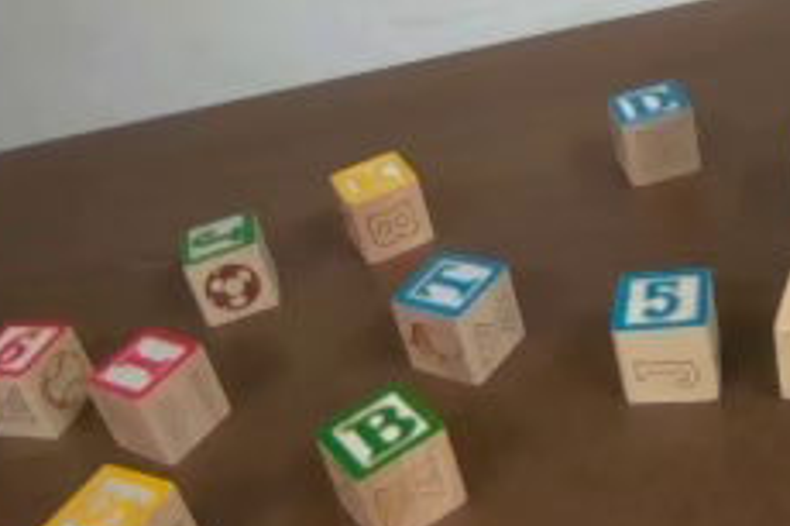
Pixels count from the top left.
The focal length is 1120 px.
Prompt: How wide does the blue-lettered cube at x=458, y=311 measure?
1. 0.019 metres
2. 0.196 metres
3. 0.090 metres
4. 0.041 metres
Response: 4.

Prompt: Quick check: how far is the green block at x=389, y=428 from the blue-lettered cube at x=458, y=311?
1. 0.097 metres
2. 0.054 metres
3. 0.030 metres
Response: 2.

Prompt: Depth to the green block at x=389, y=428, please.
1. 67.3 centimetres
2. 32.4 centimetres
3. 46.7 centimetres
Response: 2.

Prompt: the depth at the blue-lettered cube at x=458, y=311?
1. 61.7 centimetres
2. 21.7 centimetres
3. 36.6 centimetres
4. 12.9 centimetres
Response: 3.

